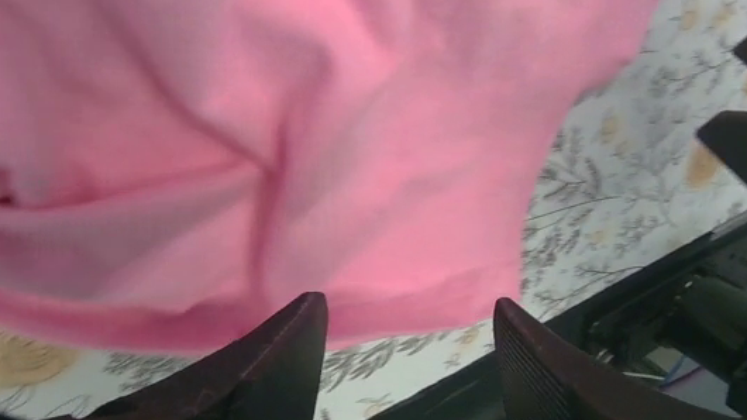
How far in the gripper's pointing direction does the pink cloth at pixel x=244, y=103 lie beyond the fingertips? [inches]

The pink cloth at pixel x=244, y=103: 2 in.

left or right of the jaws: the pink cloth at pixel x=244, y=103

Pretty sure it's left.

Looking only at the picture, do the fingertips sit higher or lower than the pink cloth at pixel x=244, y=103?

In the picture, the fingertips appear lower than the pink cloth at pixel x=244, y=103.

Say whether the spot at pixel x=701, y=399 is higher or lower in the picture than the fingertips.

In the picture, the spot at pixel x=701, y=399 appears lower than the fingertips.

